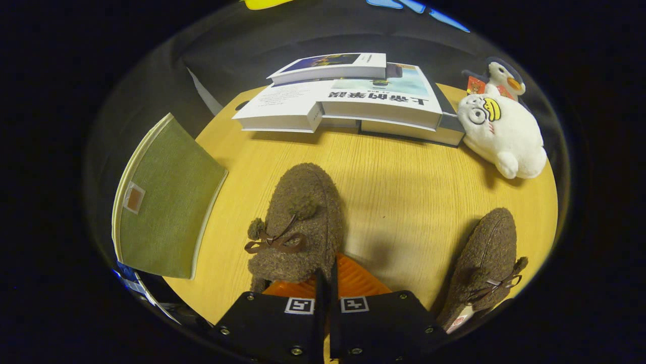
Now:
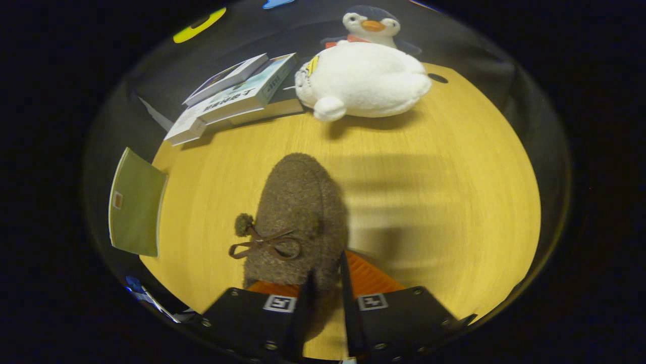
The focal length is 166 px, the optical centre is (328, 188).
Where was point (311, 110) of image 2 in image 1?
[460, 145]
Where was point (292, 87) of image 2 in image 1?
[454, 116]
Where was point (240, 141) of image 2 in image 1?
[383, 157]
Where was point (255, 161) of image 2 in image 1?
[420, 193]
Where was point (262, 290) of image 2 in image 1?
on the gripper
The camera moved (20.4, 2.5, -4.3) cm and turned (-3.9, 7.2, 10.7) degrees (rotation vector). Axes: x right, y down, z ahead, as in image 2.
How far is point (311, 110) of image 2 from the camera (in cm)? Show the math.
In image 1: (460, 145)
Lens distortion: too large to triangulate
Depth by eye ≈ 26.3 cm
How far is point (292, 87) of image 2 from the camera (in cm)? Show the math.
In image 1: (454, 116)
Lens distortion: too large to triangulate
Depth by eye ≈ 23.5 cm
